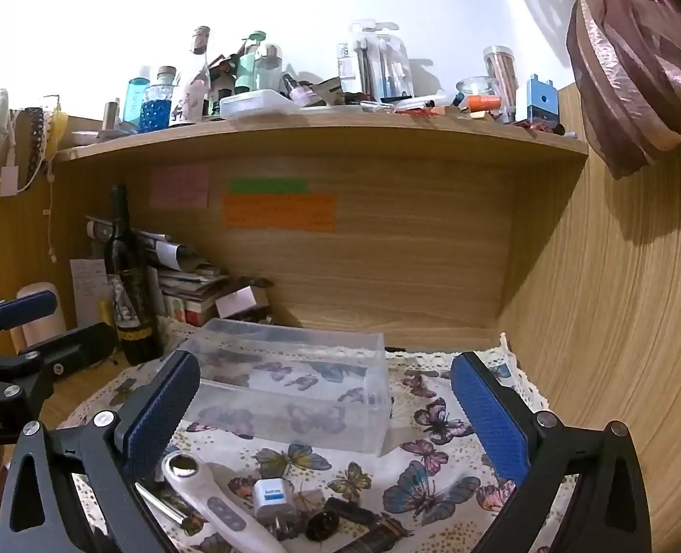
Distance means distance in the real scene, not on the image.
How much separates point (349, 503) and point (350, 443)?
73 millimetres

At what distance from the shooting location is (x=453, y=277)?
504 millimetres

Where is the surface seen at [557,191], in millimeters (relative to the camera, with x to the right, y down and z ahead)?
(289, -110, 311)

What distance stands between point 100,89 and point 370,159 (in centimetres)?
73.8

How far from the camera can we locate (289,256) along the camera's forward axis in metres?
0.53

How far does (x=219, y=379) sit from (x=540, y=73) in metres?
0.72

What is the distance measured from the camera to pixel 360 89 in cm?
40.1

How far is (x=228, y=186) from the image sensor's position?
1.648ft

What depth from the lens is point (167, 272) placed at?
17.72 inches

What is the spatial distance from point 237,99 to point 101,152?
0.23m

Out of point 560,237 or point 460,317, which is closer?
point 560,237

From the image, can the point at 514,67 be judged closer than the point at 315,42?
Yes

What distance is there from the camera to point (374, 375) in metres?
0.42

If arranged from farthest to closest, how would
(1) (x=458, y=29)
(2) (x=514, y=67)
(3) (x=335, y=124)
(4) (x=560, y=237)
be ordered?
(1) (x=458, y=29)
(2) (x=514, y=67)
(4) (x=560, y=237)
(3) (x=335, y=124)

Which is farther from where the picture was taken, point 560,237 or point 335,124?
point 560,237

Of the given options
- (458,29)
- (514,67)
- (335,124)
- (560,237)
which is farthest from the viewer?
(458,29)

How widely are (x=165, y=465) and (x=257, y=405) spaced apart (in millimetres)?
116

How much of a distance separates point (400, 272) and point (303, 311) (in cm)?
18.8

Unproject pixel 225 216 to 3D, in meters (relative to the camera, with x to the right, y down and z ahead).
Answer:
(-0.211, -0.110, 0.518)

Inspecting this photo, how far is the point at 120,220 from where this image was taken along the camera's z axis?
35.9cm

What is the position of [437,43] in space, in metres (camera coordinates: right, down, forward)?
(0.188, -0.430, 0.413)

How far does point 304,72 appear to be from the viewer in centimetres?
45.2

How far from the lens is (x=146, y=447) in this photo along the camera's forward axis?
0.06 meters
